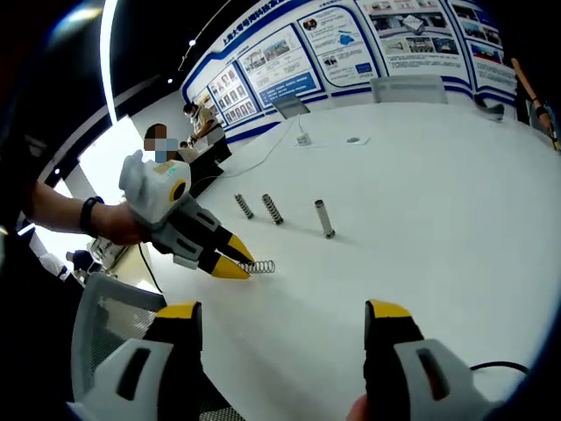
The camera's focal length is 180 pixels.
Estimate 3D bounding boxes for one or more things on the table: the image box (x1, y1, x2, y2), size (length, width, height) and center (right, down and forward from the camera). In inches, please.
1. metal cylinder: [315, 200, 335, 239]; [0.6, 0.4, 2.1]; [2.3, 0.5, 9.1] in

